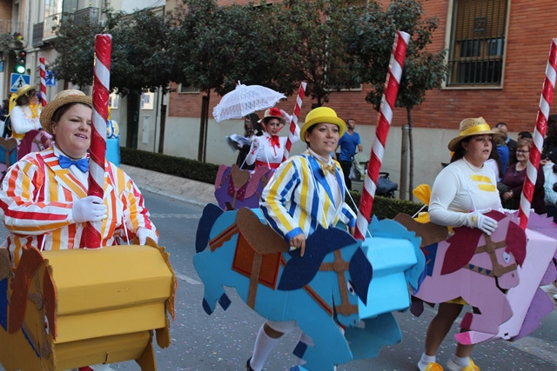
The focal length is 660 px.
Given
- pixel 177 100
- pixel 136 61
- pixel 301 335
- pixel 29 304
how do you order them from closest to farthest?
pixel 29 304
pixel 301 335
pixel 136 61
pixel 177 100

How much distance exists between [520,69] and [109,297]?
11765 mm

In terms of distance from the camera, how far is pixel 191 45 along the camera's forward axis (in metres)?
15.0

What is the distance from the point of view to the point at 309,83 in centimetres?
1357

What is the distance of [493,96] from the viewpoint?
13141mm

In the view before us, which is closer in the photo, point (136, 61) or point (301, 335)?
point (301, 335)

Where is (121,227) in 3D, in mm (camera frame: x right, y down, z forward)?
(-764, 203, 3209)

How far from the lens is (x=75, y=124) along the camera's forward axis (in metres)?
3.04

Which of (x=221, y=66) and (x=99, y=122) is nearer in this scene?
(x=99, y=122)

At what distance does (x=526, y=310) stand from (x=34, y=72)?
122 feet

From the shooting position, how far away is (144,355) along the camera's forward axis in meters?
2.82

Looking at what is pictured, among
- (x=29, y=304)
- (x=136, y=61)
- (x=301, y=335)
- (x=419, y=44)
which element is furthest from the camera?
(x=136, y=61)

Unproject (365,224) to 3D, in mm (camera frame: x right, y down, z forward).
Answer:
(464, 210, 3535)

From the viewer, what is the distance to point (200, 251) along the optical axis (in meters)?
4.25

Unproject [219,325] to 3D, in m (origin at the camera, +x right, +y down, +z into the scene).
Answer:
(-0.49, 1.16, 5.46)

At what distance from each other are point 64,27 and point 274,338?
21.1 metres

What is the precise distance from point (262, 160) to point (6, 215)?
5.57 m

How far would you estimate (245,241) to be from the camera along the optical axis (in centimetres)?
380

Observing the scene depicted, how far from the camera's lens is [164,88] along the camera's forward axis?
19531mm

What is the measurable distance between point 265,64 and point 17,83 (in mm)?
8056

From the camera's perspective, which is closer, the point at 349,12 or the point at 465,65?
the point at 349,12

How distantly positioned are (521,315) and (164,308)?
8.54 feet

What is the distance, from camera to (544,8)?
40.4 feet
